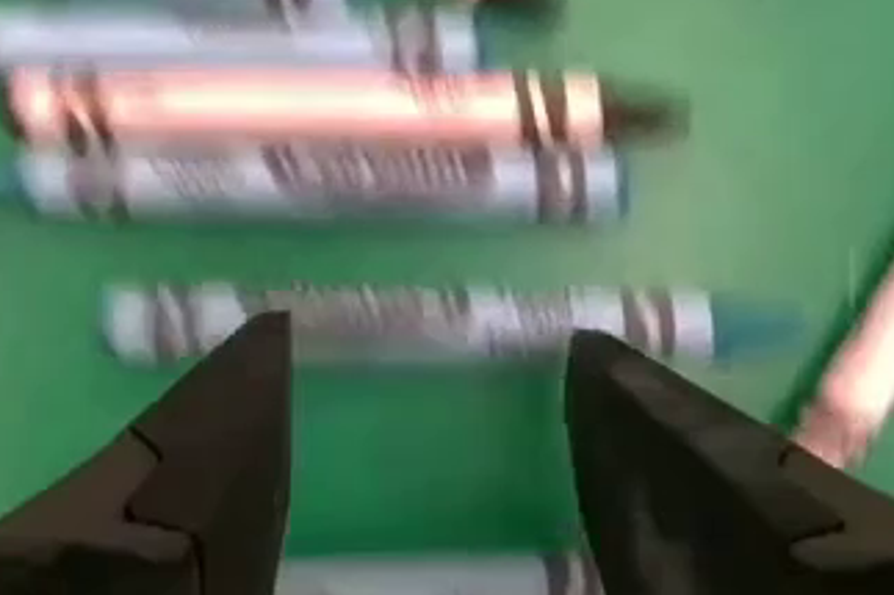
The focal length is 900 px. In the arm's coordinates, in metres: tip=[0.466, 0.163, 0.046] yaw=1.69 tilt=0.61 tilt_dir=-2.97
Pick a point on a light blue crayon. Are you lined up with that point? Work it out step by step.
Light blue crayon: pixel (416, 316)
Spot straight below the gripper: (424, 379)
Offset right in the image ≈ -0.001 m
Offset up in the image ≈ 0.009 m
Image right, in the arm's axes = (cos(yaw), sin(yaw)) = (cos(1.69), sin(1.69)) = (-0.119, 0.993)
Image up, in the arm's axes = (-sin(yaw), cos(yaw)) = (-0.993, -0.119)
Move = offset right × image right + offset up × image up = -0.001 × (-0.119, 0.993) + 0.009 × (-0.993, -0.119) = (-0.009, -0.002) m
New position = tip + move = (0.466, 0.163) + (-0.009, -0.002) = (0.457, 0.161) m
Length of the move = √((-0.009)² + (-0.002)²) = 0.009 m
Lined up (within 0.02 m)? 0.009 < 0.02, so yes
